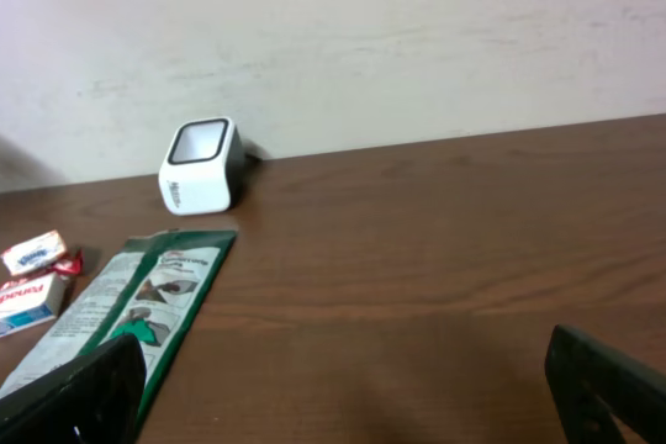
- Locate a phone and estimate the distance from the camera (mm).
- No phone in view, so I can't say.
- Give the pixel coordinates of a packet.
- (131,307)
